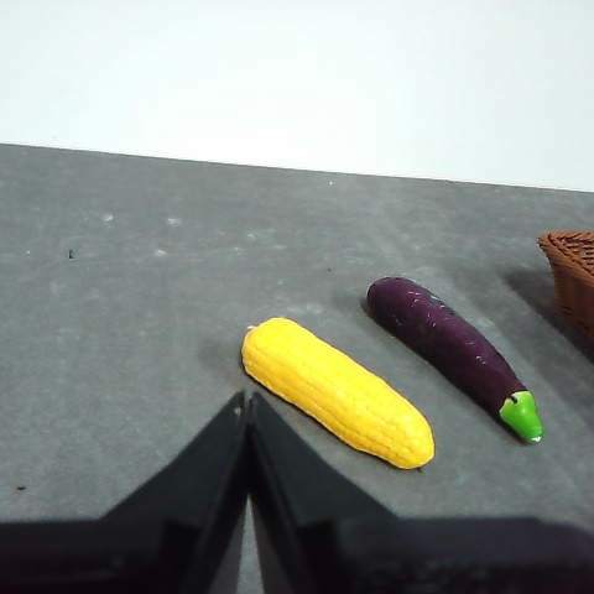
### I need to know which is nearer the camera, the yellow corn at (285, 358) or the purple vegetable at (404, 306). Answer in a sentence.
It's the yellow corn.

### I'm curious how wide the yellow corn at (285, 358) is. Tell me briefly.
Approximately 42 millimetres.

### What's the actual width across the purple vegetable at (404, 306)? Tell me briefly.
About 40 millimetres, judging by the image.

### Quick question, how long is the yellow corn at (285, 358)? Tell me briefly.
Roughly 133 millimetres.

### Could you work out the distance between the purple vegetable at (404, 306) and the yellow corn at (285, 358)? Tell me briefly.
Around 132 millimetres, point to point.

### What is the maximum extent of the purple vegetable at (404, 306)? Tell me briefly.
Maybe 154 millimetres.

